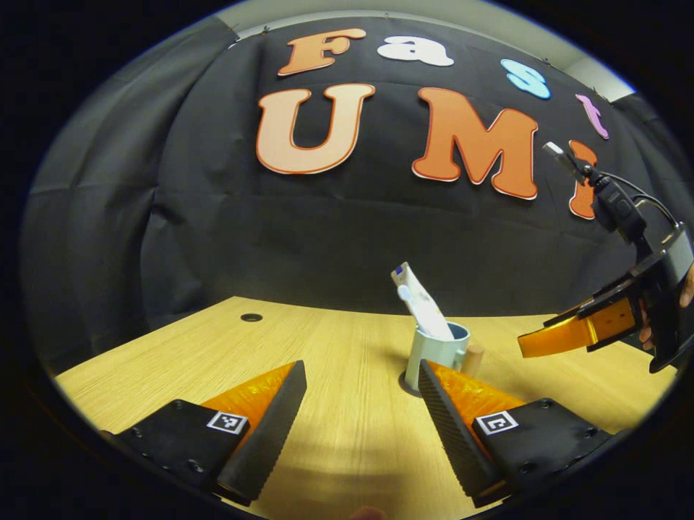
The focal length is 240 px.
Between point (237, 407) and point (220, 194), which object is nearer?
point (237, 407)

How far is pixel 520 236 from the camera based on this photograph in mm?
503

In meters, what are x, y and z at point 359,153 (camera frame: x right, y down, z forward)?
(0.026, -0.292, 0.504)

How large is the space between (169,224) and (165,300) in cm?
23.0

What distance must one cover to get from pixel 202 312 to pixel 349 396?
1.475 ft

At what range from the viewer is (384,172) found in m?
0.511

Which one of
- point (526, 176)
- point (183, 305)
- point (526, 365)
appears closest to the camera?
point (526, 365)

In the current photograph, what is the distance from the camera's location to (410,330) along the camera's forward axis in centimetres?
51.9

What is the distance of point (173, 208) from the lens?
0.475m

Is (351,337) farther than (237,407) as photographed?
Yes

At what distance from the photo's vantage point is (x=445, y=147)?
0.465 m

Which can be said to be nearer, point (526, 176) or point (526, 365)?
point (526, 365)

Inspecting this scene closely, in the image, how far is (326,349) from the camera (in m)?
0.404

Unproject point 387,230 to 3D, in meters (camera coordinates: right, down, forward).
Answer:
(0.099, -0.084, 0.555)

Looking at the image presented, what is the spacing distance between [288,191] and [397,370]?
1.699 ft

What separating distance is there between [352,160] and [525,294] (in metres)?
0.652

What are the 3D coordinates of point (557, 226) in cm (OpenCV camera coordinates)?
(60.2, -11.9, 45.7)

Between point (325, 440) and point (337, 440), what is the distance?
0.013 m

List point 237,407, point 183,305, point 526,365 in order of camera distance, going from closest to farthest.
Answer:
point 237,407 < point 526,365 < point 183,305

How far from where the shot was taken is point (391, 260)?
0.576 meters

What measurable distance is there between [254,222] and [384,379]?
0.535 meters

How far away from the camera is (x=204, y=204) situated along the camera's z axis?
0.535 metres

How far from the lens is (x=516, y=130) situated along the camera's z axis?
16.09 inches
